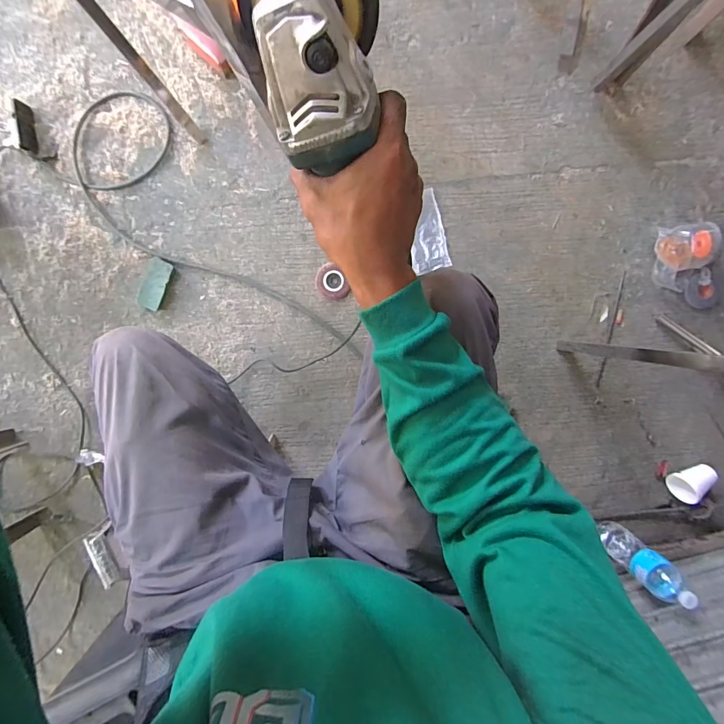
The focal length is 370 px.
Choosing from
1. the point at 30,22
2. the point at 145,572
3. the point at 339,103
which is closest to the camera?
the point at 339,103

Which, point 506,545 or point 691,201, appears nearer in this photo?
point 506,545

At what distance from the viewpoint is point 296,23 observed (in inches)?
8.79

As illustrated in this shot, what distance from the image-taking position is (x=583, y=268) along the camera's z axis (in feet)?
3.16

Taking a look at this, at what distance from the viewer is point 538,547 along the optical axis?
0.29 meters

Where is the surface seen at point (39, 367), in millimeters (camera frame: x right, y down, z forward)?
(-835, 13, 970)

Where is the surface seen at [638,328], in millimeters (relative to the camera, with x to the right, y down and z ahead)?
(733, -89, 993)

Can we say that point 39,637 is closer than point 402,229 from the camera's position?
No

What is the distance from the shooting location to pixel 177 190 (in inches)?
36.94

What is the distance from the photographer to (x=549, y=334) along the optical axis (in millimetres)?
978

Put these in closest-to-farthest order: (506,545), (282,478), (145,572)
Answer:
1. (506,545)
2. (145,572)
3. (282,478)

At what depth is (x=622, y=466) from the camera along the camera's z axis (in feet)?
3.36

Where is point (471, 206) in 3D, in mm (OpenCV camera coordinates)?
(274, -389, 938)

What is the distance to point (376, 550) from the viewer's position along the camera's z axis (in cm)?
41.9

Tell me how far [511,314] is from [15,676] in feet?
3.28

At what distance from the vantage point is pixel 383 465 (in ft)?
1.29

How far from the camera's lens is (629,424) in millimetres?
1009

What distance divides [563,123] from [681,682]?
1.10 meters

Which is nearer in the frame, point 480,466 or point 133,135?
point 480,466

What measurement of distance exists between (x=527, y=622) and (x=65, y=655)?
141.2 cm

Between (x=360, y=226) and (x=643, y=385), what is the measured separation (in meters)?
1.03

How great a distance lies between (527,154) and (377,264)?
88.3 cm

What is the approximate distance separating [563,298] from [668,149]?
1.484 ft
